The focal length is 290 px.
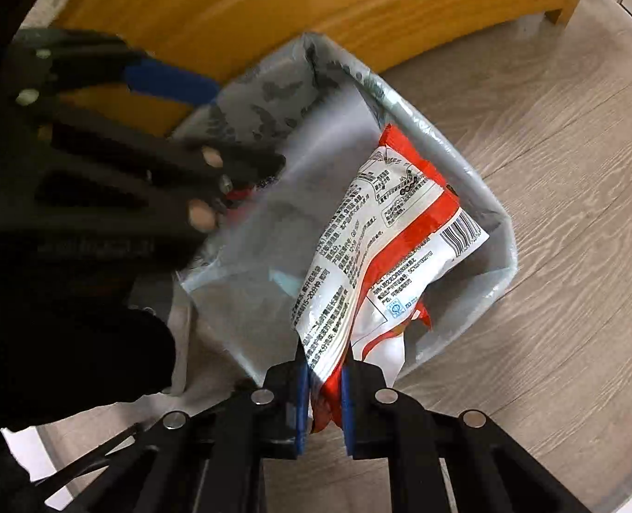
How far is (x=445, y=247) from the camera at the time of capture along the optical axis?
101 millimetres

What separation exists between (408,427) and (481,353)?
34.4 cm

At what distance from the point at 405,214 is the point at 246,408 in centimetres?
8.6

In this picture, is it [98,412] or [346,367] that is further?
[98,412]

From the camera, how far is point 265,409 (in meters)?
0.072

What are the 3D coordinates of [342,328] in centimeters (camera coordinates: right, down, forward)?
(0.9, 2.5, 9.9)

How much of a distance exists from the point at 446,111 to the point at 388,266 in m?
0.387

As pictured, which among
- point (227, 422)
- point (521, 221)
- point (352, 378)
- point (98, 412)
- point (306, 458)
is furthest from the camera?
point (98, 412)

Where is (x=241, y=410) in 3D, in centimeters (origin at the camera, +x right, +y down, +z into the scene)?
(-2.1, 4.3, 7.0)

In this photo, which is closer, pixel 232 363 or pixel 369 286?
pixel 369 286

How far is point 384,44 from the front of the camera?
0.928ft

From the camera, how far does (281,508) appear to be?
39.4 cm

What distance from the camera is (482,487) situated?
38 millimetres

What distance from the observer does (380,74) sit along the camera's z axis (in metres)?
0.396

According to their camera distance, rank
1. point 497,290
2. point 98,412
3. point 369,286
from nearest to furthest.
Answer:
point 369,286
point 497,290
point 98,412

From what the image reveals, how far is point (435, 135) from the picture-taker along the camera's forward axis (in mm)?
184

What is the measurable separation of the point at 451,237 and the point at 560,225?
0.369 meters

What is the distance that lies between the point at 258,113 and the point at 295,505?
0.630 m

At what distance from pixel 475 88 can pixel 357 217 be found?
434mm

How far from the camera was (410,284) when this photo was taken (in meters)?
0.105

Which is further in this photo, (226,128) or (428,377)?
(428,377)

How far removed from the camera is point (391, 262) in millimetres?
105

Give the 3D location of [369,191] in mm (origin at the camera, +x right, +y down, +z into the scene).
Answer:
(21, -25, 108)
